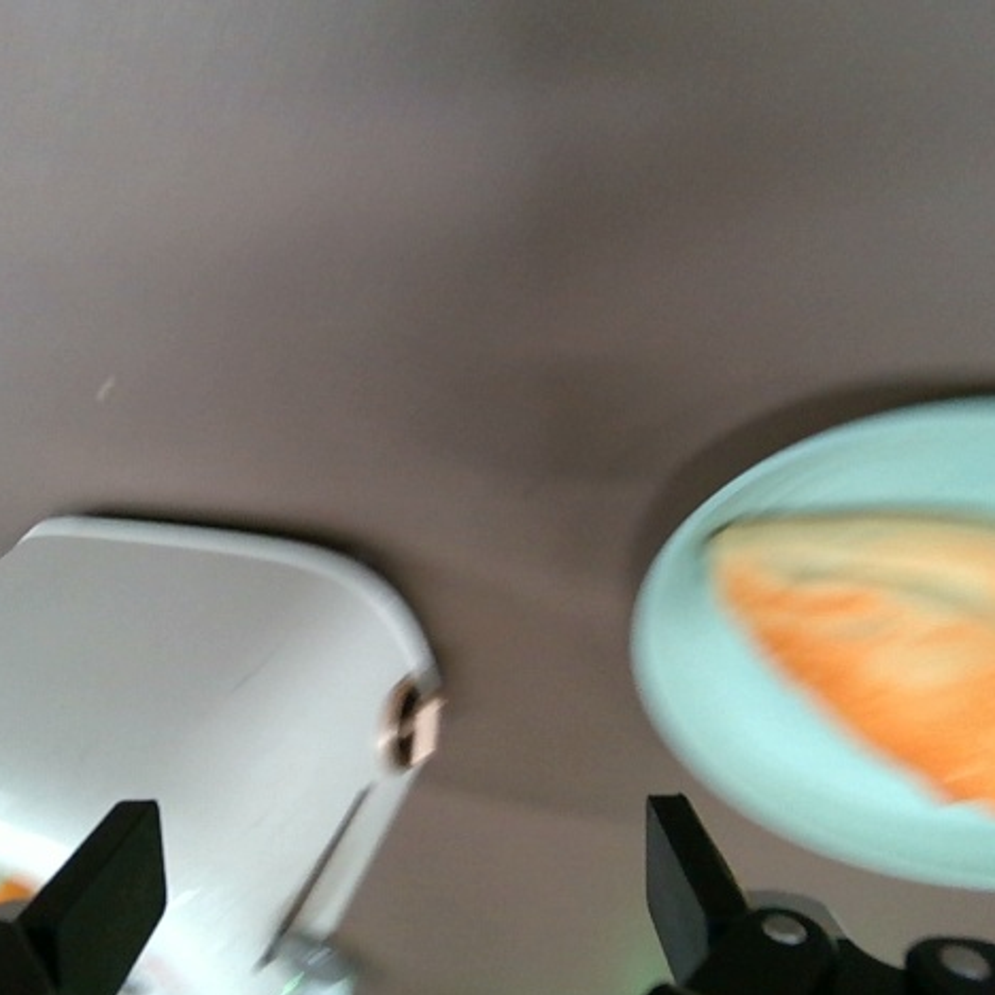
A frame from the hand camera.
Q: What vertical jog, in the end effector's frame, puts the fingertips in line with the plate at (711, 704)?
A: 4.3 centimeters down
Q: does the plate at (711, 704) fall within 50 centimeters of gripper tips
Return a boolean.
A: True
